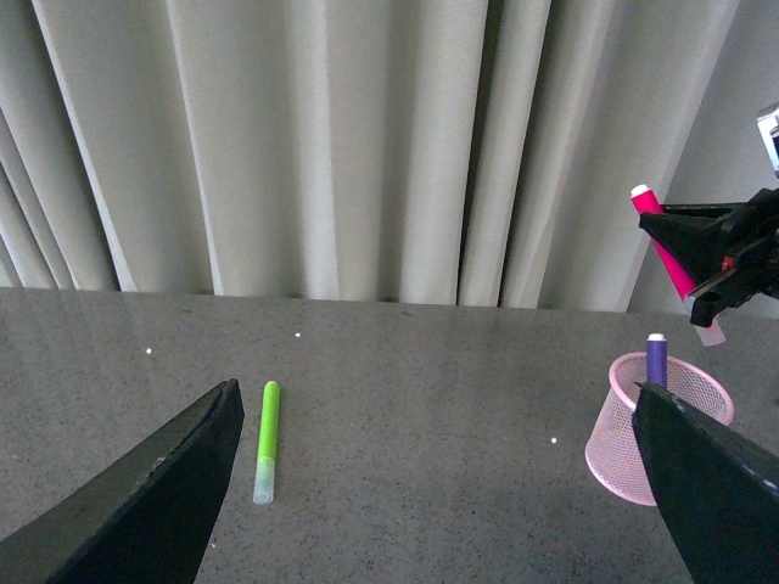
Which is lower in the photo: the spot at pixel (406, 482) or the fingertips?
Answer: The spot at pixel (406, 482).
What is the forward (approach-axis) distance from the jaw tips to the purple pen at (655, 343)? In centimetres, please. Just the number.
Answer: 24.9
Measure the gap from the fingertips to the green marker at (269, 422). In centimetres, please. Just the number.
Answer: 38.2
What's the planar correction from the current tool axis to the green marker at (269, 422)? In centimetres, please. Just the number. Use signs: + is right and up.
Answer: -12.0, -25.6
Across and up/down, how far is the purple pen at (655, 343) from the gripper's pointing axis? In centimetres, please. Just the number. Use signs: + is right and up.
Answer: 21.1, -16.2
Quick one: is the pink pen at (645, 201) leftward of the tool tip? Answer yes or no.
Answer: No.
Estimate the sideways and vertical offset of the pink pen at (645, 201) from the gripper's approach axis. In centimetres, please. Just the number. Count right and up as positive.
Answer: 17.3, -4.2
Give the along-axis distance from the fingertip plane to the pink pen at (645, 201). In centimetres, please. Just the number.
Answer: 25.3
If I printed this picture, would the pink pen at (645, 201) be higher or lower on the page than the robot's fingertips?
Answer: Higher.
